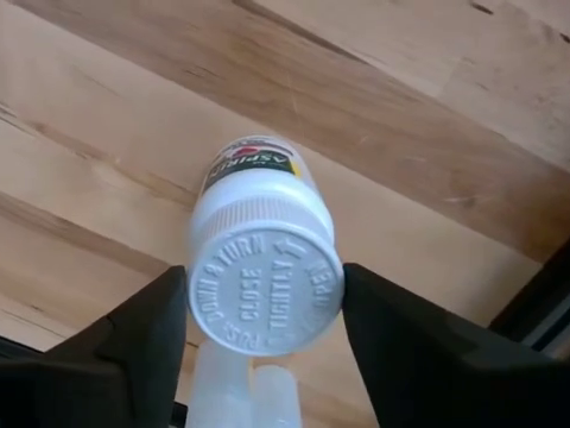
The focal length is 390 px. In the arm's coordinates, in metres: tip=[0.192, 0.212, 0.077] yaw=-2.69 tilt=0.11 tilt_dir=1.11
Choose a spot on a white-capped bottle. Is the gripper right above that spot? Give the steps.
White-capped bottle: pixel (263, 279)
Going straight down, the gripper lands at: (270, 279)
Gap right in the image: about -0.002 m
Gap up in the image: about 0.005 m
Image right, in the arm's axes = (cos(yaw), sin(yaw)) = (cos(-2.69), sin(-2.69)) = (-0.900, -0.436)
Image up, in the arm's axes = (-sin(yaw), cos(yaw)) = (0.436, -0.900)
Move = gap right * image right + gap up * image up = -0.002 * (-0.900, -0.436) + 0.005 * (0.436, -0.900) = (0.004, -0.004) m
Goal = tip + move = (0.192, 0.212) + (0.004, -0.004) = (0.196, 0.208) m
Length of the move = sqrt(0.004^2 + (-0.004)^2) = 0.006 m
Lined up (within 0.02 m)? 0.006 < 0.02, so yes
